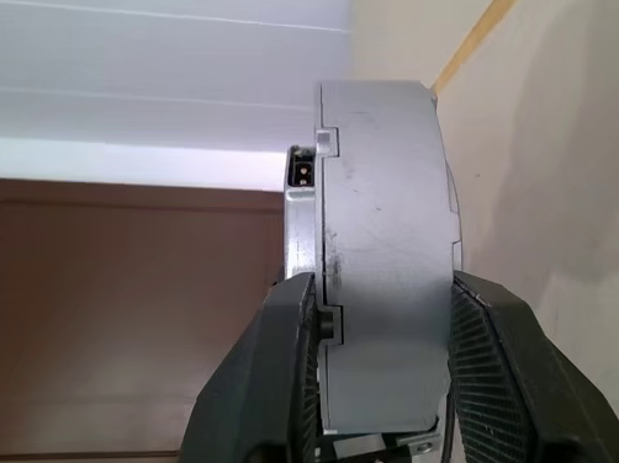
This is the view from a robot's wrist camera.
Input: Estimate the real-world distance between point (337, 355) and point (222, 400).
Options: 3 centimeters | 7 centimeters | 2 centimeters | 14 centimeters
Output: 3 centimeters
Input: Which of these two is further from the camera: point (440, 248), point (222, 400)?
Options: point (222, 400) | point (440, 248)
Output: point (440, 248)
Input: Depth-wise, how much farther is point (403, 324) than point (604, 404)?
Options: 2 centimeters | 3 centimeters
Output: 3 centimeters
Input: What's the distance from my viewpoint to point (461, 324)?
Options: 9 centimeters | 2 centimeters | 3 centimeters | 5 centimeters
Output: 9 centimeters
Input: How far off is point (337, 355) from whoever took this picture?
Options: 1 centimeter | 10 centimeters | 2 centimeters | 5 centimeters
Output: 10 centimeters
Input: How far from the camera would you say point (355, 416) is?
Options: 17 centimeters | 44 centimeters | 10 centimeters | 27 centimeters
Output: 10 centimeters
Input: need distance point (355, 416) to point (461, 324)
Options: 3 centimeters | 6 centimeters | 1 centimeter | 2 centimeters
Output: 3 centimeters
